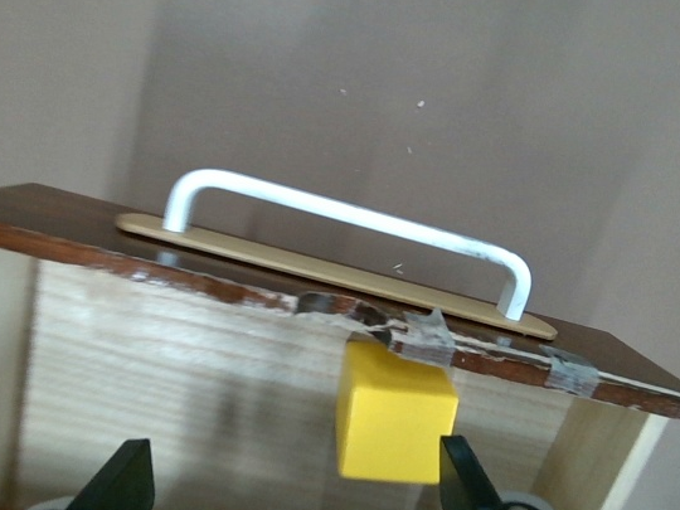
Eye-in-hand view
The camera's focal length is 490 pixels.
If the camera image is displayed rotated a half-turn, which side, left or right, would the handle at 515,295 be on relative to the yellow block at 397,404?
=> Left
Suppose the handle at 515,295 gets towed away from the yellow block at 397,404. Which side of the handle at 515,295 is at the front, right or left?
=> Right
